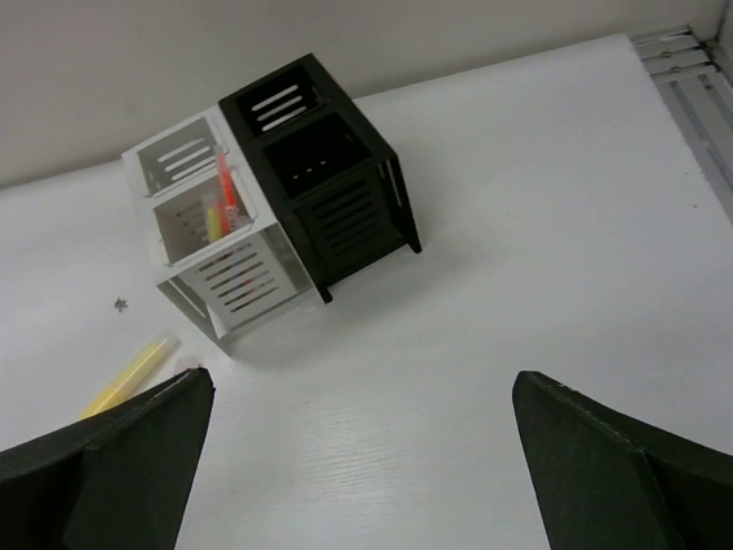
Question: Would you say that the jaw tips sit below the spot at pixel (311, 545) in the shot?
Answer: no

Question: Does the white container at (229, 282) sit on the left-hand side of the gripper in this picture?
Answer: yes

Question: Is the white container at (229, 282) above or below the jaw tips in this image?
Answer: above

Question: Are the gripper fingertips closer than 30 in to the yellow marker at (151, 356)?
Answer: yes

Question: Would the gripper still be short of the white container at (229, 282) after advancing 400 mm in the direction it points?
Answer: no

